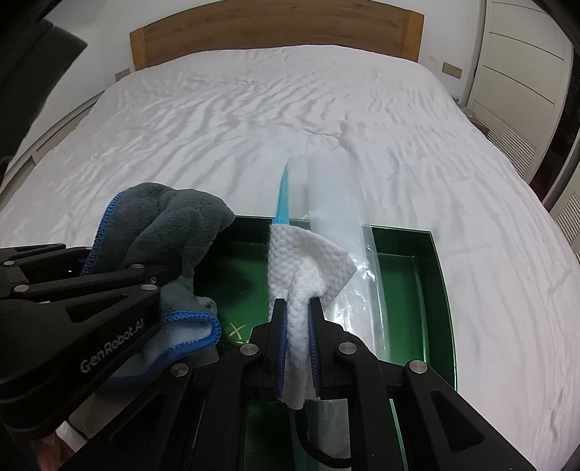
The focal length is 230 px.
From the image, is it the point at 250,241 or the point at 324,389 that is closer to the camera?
the point at 324,389

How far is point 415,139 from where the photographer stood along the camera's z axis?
36.3cm

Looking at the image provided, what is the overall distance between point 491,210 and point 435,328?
23.5 centimetres

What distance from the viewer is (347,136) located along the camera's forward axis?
1.112 feet

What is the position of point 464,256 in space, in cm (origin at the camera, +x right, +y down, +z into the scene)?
(18.2, 2.0, 19.2)

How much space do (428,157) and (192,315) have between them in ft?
1.297

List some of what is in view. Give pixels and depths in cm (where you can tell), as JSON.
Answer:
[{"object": "green tray", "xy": [438, 290], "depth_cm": 15.5}, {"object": "wooden headboard", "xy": [274, 33]}, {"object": "white bed sheet", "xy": [255, 122], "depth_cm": 35.8}, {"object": "white waffle-textured cloth", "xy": [304, 260], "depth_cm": 12.7}, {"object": "clear zip bag", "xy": [337, 200]}, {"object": "black cable", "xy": [319, 453]}]

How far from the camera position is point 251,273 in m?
0.199

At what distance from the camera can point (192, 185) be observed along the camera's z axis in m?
0.258

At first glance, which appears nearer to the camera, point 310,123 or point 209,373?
point 209,373

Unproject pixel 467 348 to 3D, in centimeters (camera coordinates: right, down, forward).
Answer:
(14.5, 9.0, 13.0)

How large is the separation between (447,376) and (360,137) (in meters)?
0.342

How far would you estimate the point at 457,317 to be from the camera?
15.0 centimetres

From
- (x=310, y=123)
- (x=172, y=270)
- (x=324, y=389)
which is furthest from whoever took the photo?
(x=310, y=123)

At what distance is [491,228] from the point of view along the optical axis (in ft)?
0.721

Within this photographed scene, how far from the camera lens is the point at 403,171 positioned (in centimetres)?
28.3

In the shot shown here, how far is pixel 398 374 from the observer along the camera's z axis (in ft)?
0.203

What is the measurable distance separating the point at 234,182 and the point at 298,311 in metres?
0.192
